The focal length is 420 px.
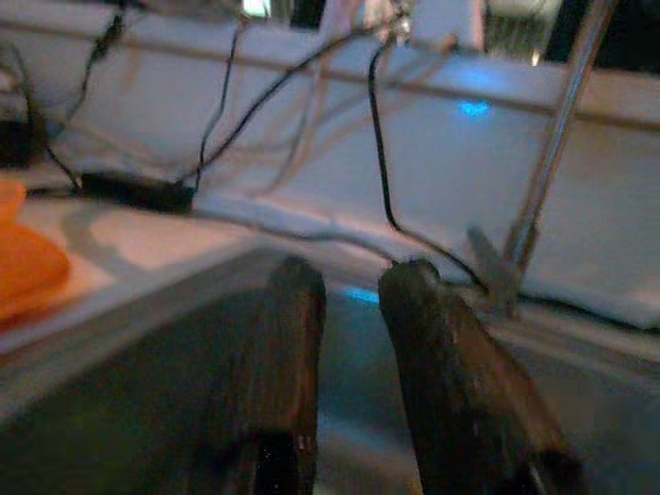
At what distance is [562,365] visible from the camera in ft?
1.18

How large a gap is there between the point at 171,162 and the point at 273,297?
20.58 inches

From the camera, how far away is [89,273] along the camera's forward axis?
33.4cm

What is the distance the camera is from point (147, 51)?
528 mm

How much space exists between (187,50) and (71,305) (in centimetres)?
35.0

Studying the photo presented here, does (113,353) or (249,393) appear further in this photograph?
(113,353)

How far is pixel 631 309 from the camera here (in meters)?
0.42

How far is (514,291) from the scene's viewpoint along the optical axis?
37.9 cm

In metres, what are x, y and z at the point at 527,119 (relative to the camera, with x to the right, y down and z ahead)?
(0.192, -0.122, 0.401)

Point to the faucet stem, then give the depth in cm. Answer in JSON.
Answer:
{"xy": [561, 135], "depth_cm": 36.1}

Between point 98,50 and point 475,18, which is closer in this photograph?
point 475,18

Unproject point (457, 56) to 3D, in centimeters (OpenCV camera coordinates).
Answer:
(12.2, -18.1, 39.6)

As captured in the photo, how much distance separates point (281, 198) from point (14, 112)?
399 mm

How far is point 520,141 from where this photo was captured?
0.41m

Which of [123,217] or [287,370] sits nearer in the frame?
[287,370]

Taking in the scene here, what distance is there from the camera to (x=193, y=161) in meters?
0.54

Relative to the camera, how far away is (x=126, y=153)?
0.57 meters

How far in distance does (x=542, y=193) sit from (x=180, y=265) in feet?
1.11
